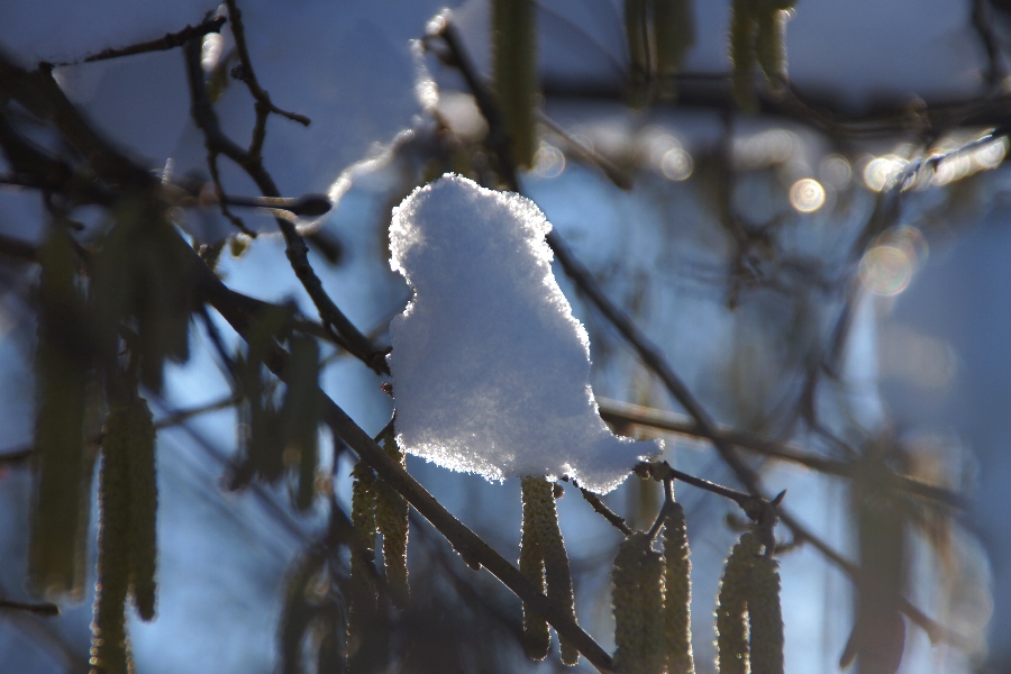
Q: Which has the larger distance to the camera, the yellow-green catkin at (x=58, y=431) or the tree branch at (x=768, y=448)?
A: The tree branch.
